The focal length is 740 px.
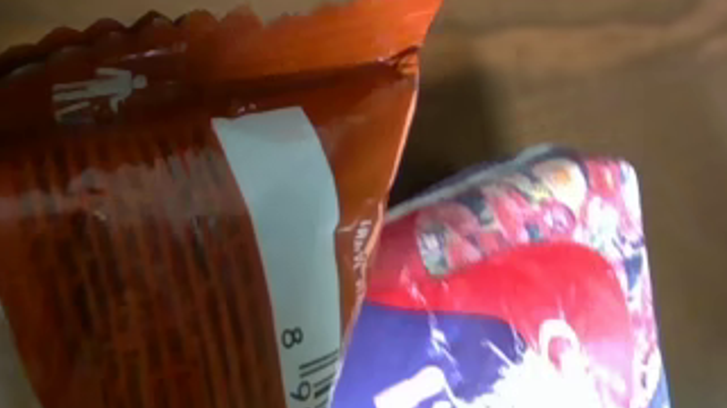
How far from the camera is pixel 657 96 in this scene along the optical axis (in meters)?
0.304

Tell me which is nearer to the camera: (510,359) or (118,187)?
(118,187)

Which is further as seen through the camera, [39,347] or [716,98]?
[716,98]

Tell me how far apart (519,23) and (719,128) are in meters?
0.128

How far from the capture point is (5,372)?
0.154 meters

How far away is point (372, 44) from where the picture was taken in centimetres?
8.1

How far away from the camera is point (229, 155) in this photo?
69mm

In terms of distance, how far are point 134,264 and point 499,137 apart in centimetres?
19.9

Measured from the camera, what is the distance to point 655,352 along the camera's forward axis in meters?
0.213

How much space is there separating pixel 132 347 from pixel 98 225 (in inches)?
0.44

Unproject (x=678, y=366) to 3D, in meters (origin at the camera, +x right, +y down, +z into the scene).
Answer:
(0.127, 0.067, 0.328)

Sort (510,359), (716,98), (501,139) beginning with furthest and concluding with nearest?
(716,98), (501,139), (510,359)

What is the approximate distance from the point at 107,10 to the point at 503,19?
133 millimetres

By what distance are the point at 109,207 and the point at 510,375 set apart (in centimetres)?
12.3

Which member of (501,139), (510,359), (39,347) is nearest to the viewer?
(39,347)

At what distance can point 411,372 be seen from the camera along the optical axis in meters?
0.153

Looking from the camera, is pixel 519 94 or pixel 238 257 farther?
pixel 519 94

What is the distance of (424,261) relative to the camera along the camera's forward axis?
0.530 ft

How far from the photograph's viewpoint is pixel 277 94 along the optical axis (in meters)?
0.078

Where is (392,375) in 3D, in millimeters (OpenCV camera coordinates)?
(5, 34, 151)

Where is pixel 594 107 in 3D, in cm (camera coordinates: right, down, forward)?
(8.0, -3.4, 28.0)

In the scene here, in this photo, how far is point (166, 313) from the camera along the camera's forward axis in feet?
0.206
